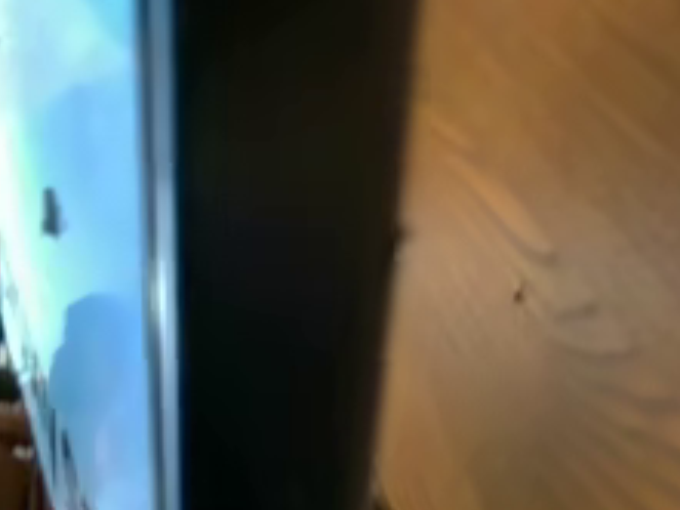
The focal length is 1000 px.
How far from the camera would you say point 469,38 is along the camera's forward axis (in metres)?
0.553

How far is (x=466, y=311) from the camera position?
0.517 m

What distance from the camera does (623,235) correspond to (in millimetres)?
408

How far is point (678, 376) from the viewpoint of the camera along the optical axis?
1.214 ft

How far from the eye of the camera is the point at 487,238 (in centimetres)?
50.7

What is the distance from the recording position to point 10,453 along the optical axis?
5.110 feet

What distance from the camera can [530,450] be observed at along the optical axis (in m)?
0.445

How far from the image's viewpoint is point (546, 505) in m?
0.429

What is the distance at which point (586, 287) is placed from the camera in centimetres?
42.7
